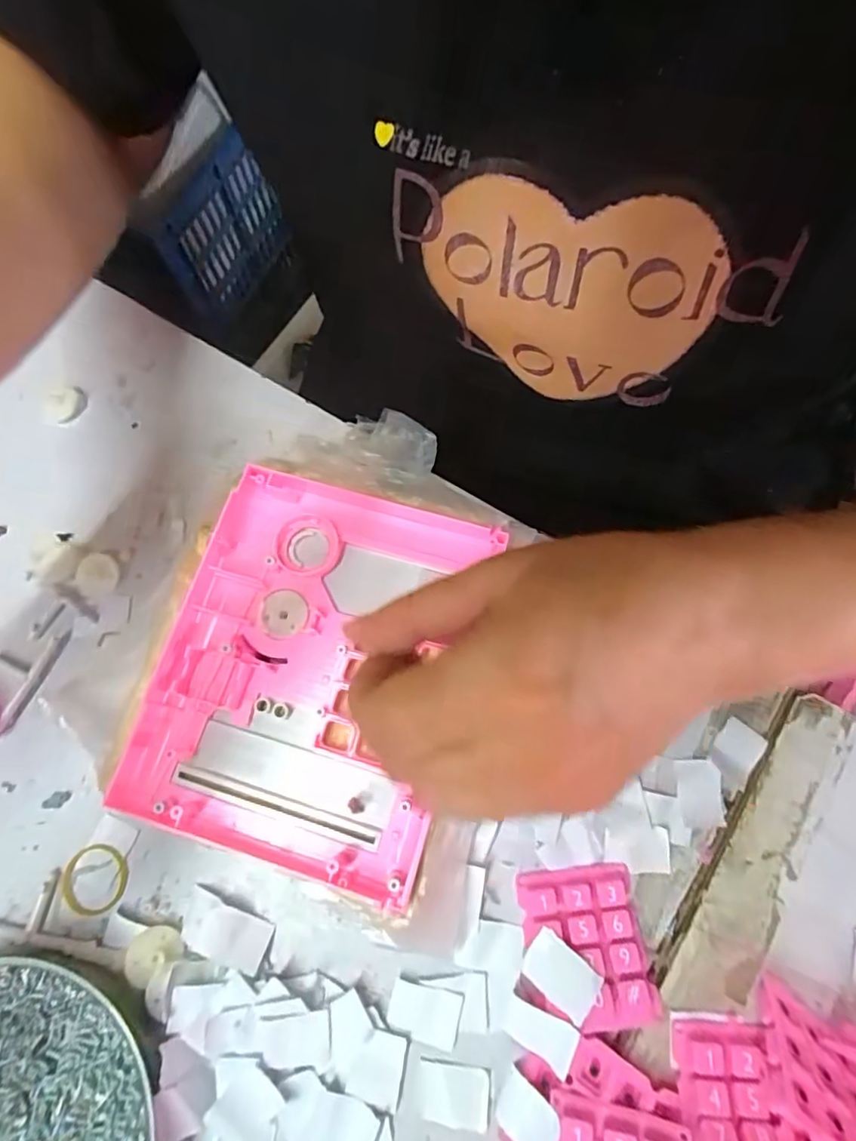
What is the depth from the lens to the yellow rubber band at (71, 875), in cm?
26.3
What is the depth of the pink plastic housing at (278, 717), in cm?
25.7
